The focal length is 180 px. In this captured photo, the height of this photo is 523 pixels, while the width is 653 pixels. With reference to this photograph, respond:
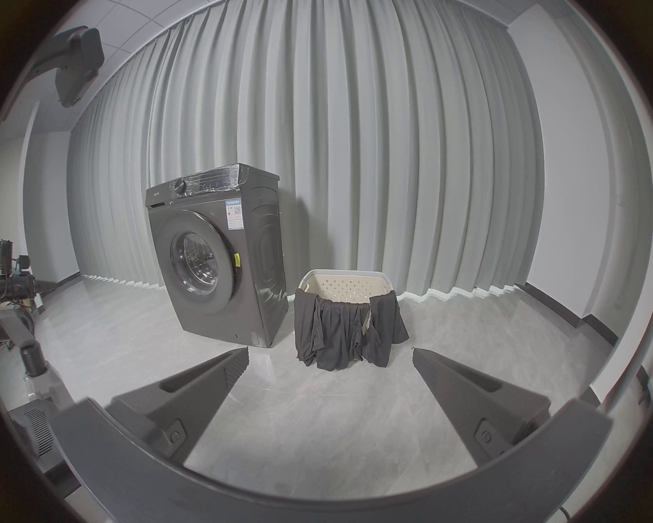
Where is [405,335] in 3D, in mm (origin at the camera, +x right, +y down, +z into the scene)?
(319, 305, 659)

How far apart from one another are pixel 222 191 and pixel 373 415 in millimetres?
986

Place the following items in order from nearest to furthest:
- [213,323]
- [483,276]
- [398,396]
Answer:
[398,396], [213,323], [483,276]

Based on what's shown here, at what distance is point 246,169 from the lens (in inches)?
22.58

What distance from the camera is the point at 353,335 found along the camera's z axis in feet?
2.125

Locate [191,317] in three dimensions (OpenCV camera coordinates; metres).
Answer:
(-0.752, 0.310, 0.806)

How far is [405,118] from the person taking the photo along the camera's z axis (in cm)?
87.1

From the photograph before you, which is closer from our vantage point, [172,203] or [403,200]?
[172,203]

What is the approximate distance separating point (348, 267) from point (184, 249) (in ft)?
3.209

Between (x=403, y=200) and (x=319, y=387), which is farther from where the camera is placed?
(x=403, y=200)

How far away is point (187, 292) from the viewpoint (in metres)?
0.733

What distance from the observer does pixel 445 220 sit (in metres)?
1.120

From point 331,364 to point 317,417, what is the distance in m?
0.214

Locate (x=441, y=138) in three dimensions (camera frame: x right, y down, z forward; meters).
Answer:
(0.747, -0.807, 0.887)

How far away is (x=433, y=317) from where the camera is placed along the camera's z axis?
1.020m

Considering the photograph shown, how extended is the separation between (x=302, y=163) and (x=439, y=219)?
98.5 cm

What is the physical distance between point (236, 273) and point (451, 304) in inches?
55.27

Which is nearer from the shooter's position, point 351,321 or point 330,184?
point 351,321

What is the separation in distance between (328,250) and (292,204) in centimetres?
40.1

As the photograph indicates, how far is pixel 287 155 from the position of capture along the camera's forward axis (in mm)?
1018

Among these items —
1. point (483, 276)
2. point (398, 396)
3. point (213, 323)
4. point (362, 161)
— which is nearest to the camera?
point (398, 396)

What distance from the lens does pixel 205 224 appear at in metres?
0.579

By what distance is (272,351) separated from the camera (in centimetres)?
81.5
